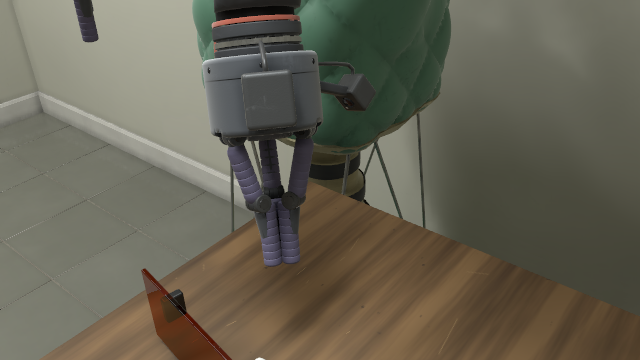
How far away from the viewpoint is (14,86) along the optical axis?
260.1 centimetres

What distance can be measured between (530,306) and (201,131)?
5.266 ft

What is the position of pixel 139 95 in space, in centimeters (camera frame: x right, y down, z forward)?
(-66.4, -31.1, 214.4)

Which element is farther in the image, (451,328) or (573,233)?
(573,233)

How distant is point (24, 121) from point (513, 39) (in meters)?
2.285

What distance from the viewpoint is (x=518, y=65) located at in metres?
1.166

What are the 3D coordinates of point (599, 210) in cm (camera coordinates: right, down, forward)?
(57.0, 6.2, 118.7)

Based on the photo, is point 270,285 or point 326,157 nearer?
point 270,285

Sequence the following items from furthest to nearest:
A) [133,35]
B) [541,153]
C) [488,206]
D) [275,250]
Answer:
1. [133,35]
2. [488,206]
3. [541,153]
4. [275,250]

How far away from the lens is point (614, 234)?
118.9 centimetres

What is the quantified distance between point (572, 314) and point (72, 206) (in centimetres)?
187.8

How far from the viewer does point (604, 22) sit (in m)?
1.031

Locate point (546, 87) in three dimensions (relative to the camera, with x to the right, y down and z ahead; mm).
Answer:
(447, -182, 1148)

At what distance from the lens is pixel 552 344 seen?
0.482m

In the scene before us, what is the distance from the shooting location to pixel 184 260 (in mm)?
1769

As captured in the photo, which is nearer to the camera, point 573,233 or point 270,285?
point 270,285

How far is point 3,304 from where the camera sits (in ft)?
5.340

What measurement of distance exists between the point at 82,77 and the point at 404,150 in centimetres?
153.2

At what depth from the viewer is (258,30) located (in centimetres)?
38.6

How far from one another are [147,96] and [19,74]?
88.5 centimetres

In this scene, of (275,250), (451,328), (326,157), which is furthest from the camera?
(326,157)

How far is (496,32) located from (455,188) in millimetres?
393

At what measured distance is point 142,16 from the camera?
75.55 inches
